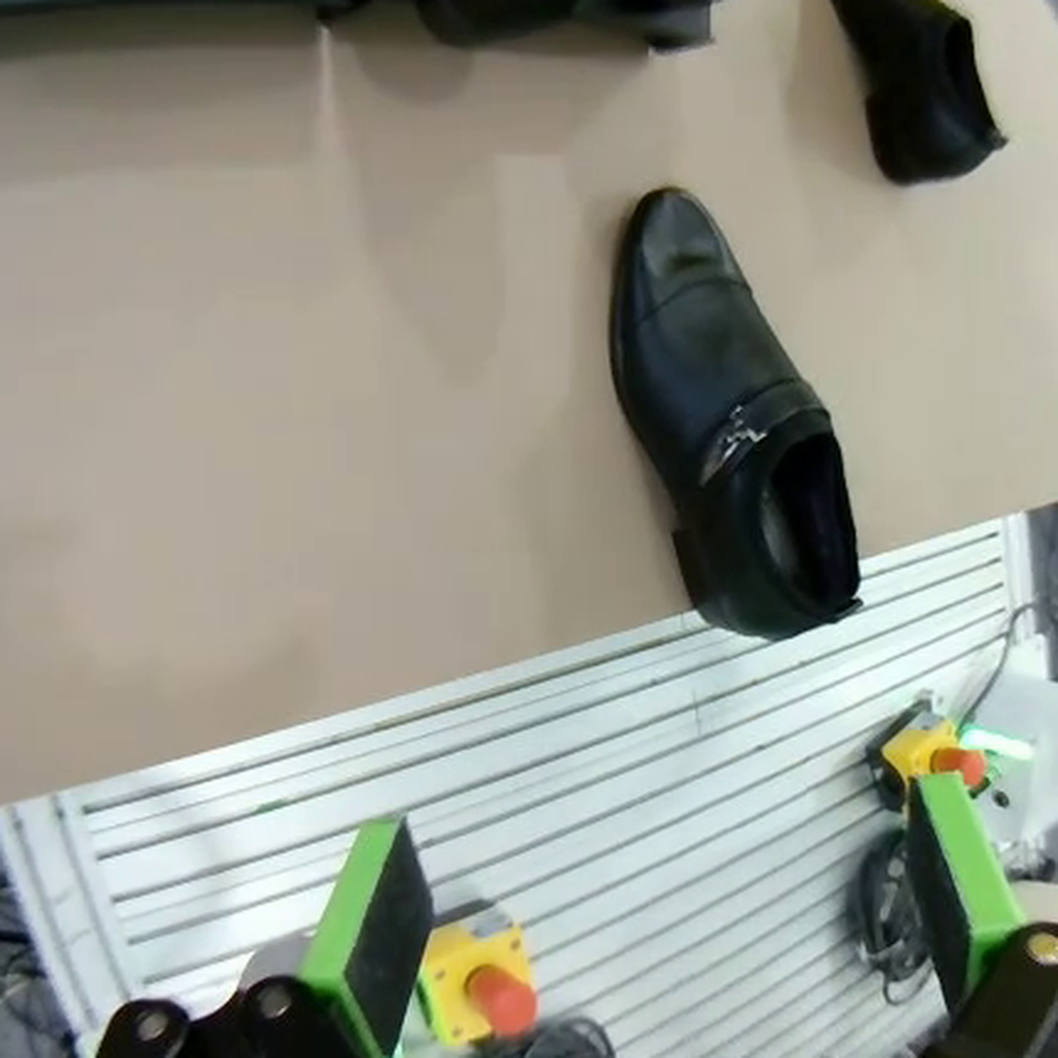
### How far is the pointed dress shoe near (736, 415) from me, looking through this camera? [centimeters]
48.1 centimeters.

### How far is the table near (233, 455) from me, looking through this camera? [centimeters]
38.8 centimeters.

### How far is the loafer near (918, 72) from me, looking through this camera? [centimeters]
59.5 centimeters.

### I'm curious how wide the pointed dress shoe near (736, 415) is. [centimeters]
10.4 centimeters.

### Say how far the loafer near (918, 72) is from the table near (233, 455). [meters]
0.556 meters.

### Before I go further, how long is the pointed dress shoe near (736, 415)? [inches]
10.6 inches.

